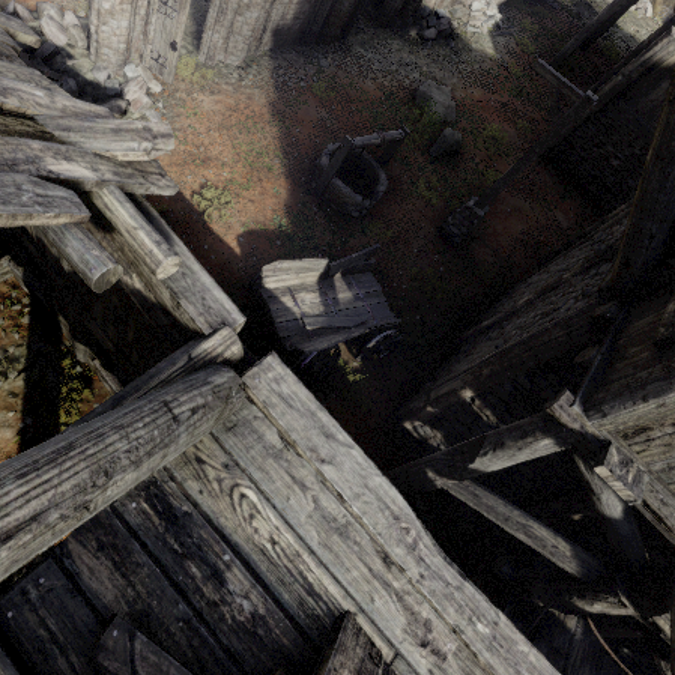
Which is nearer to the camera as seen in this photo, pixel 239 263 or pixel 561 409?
pixel 561 409

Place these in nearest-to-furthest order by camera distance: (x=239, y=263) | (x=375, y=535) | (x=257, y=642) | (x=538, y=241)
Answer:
1. (x=257, y=642)
2. (x=375, y=535)
3. (x=239, y=263)
4. (x=538, y=241)

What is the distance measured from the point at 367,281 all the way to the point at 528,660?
329 inches

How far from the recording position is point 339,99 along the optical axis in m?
14.8

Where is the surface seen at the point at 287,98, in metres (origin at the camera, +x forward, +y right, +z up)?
(13.90, -1.54, 7.25)

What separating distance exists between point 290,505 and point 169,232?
2.46 meters

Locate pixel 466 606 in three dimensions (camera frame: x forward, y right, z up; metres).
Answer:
(3.85, 0.92, -1.96)

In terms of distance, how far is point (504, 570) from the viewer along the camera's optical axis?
775 cm

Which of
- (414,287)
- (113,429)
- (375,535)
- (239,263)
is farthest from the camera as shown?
(414,287)

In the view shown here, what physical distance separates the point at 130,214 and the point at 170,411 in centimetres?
160

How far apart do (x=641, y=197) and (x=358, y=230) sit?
7.52 m

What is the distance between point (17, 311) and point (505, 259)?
1260cm

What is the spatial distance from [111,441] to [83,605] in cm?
122

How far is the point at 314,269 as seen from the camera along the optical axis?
403 inches

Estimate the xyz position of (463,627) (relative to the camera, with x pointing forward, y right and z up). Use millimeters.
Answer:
(3769, 872, -2061)

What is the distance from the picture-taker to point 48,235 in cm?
286

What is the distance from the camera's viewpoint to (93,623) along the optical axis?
2.85 metres

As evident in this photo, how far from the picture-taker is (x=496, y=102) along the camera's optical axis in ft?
60.0

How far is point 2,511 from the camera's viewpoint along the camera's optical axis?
71.4 inches

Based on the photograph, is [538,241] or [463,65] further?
[463,65]

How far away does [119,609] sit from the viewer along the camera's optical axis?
2.93 metres

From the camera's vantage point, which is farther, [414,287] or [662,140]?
[414,287]

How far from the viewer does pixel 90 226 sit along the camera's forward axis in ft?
13.6
